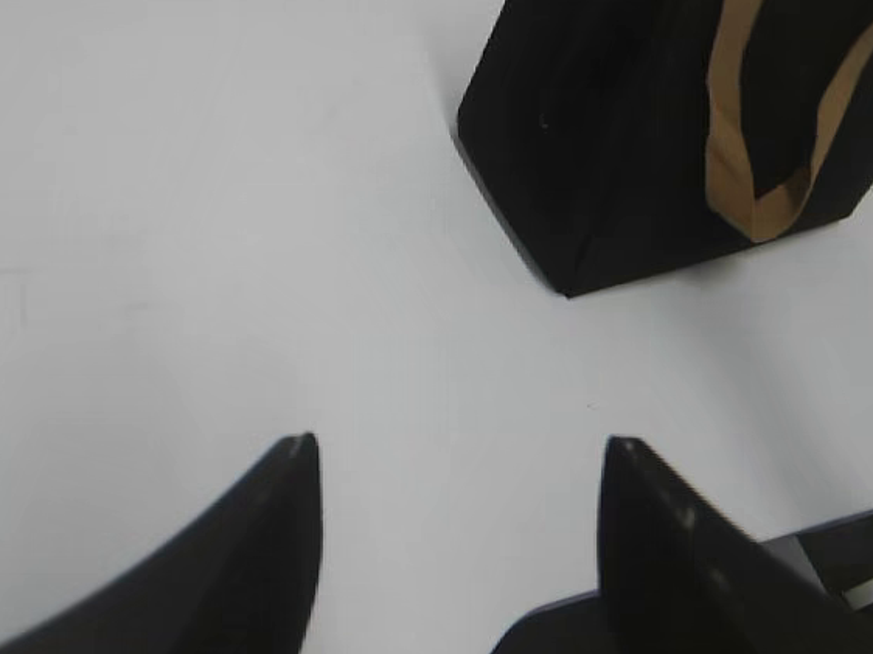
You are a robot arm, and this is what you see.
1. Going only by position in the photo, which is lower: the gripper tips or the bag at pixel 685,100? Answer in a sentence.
In the photo, the gripper tips appear lower than the bag at pixel 685,100.
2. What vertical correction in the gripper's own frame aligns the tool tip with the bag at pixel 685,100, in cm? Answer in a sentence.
The gripper's vertical error to the bag at pixel 685,100, expressed in its own frame, is 2.8 cm up.
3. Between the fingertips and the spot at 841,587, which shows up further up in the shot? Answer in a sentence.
In the shot, the fingertips appear further up.
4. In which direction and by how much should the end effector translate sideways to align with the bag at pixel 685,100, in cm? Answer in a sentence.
Laterally, the bag at pixel 685,100 lies away from the gripper tips by 10.9 cm to the right.
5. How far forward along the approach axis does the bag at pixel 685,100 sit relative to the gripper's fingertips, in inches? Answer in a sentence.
For the fingertips to be even with the bag at pixel 685,100, the arm must advance 10.8 in.
